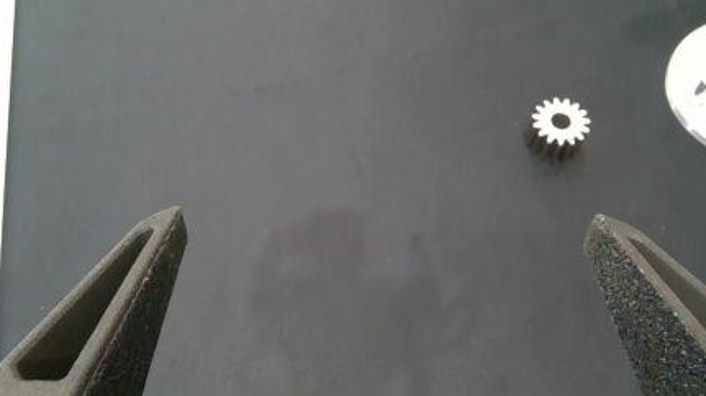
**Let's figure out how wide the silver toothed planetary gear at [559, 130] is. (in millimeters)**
39 millimeters

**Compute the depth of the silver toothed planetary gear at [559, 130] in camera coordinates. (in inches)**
16 inches

